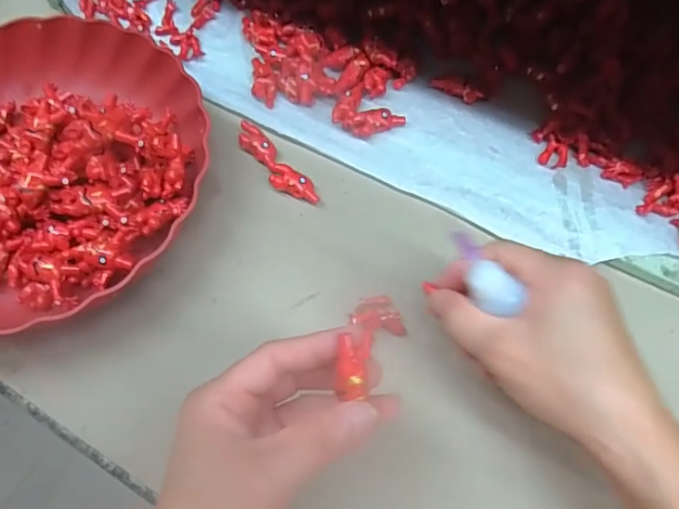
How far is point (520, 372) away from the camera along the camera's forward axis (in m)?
0.242

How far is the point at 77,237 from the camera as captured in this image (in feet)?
1.059

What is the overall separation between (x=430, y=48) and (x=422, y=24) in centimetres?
2.0

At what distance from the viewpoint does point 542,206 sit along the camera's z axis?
0.369 m

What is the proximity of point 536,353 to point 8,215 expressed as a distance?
1.038ft

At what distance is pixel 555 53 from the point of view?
0.401 meters

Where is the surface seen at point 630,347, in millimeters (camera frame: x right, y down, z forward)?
(130, 42, 248)

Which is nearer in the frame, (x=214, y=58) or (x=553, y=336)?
(x=553, y=336)

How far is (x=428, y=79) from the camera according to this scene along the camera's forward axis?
40.5 centimetres

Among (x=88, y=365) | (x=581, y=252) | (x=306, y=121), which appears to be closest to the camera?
(x=88, y=365)

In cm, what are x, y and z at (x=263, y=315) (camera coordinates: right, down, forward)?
(-5.0, 4.0, 34.2)

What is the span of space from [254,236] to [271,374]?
0.149m

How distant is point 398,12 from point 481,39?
0.220 feet

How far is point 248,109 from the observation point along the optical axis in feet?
1.316

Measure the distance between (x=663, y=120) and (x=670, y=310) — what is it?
133 mm

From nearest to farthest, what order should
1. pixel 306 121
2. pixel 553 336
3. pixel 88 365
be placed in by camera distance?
pixel 553 336 < pixel 88 365 < pixel 306 121

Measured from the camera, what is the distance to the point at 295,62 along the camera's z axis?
38.8 cm

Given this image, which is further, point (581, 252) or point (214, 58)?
point (214, 58)

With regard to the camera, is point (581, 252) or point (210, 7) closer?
point (581, 252)

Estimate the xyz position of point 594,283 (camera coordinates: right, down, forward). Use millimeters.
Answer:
(120, 14, 260)

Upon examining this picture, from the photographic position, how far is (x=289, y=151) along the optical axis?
0.391 meters

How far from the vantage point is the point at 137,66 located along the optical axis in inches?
15.10

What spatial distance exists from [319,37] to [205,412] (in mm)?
292
